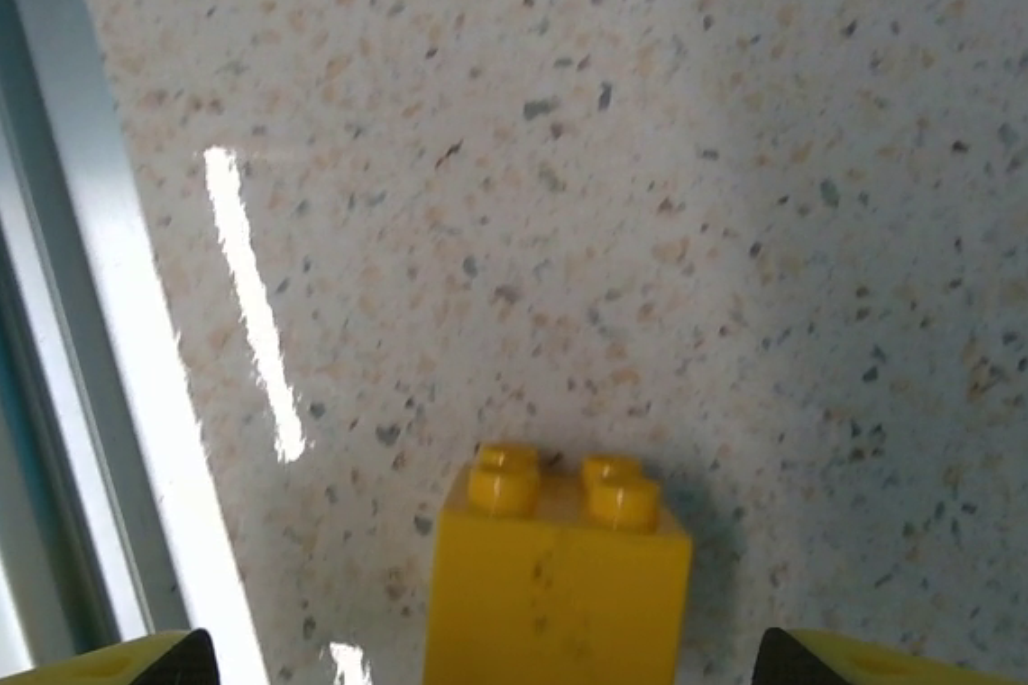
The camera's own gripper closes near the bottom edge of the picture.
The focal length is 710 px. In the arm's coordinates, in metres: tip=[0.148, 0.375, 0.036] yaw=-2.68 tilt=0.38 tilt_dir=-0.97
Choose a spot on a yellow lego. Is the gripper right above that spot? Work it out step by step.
Yellow lego: pixel (558, 568)
Spot straight below the gripper: (485, 665)
Error right in the image: about 0.009 m
Error up in the image: about 0.014 m
Image right, in the arm's axes = (cos(yaw), sin(yaw)) = (cos(-2.68), sin(-2.68)) = (-0.895, -0.445)
Image up, in the arm's axes = (-sin(yaw), cos(yaw)) = (0.445, -0.895)
Move = error right * image right + error up * image up = 0.009 * (-0.895, -0.445) + 0.014 * (0.445, -0.895) = (-0.002, -0.017) m
New position = tip + move = (0.148, 0.375) + (-0.002, -0.017) = (0.146, 0.358) m
Distance to move = sqrt((-0.002)^2 + (-0.017)^2) = 0.017 m
Lined up (within 0.02 m)? 0.017 < 0.02, so yes
